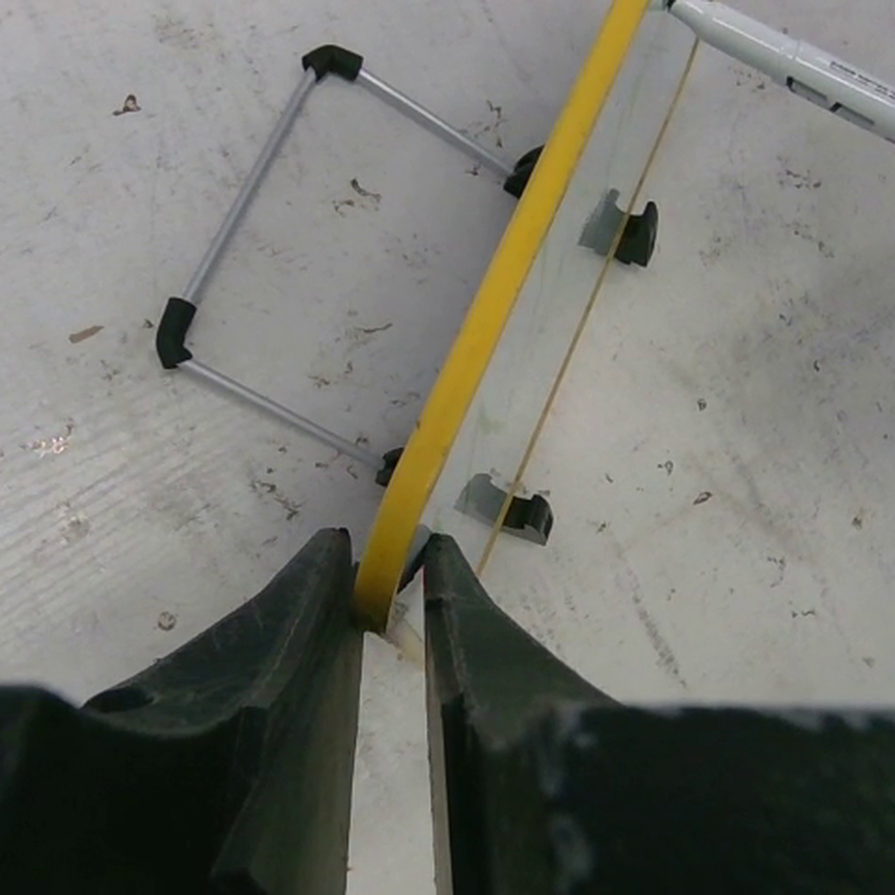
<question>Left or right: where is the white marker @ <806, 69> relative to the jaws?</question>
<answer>right</answer>
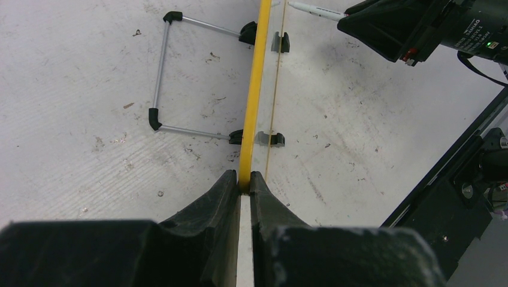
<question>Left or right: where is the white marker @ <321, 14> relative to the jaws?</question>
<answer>right</answer>
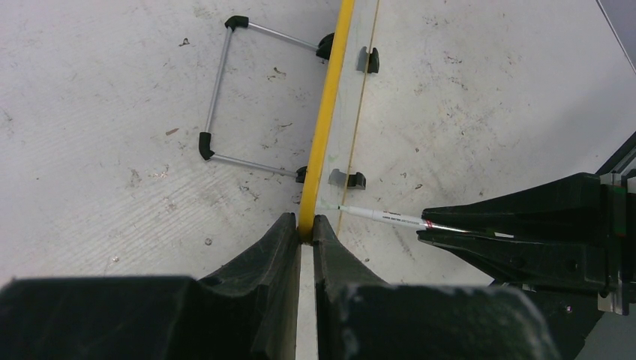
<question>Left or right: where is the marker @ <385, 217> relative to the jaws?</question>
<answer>right</answer>
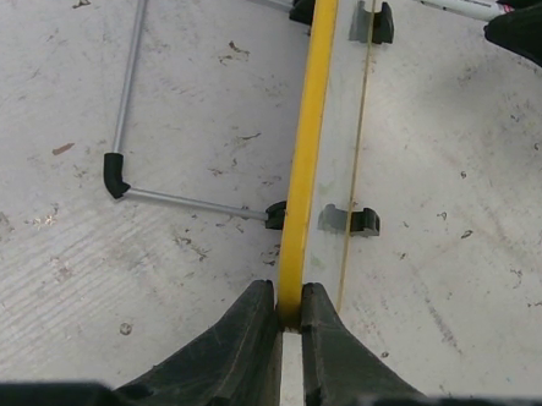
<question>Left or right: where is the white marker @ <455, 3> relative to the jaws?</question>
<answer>right</answer>
